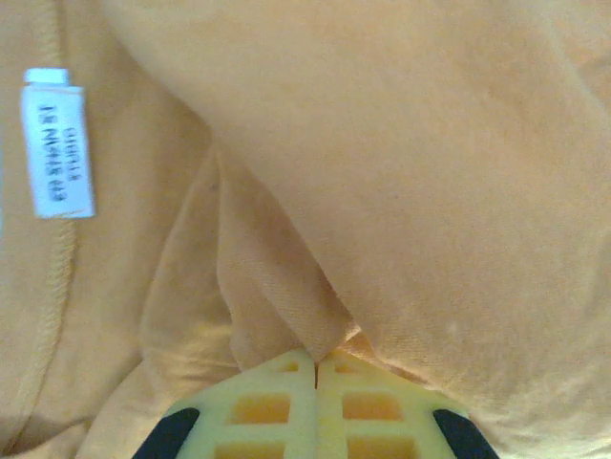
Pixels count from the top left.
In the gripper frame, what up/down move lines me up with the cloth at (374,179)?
4.2 cm up

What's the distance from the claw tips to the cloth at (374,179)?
5.1 cm

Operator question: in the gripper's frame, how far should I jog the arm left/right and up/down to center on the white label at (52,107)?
8.1 cm left; 5.7 cm up

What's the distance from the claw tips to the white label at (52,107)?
11.0 cm

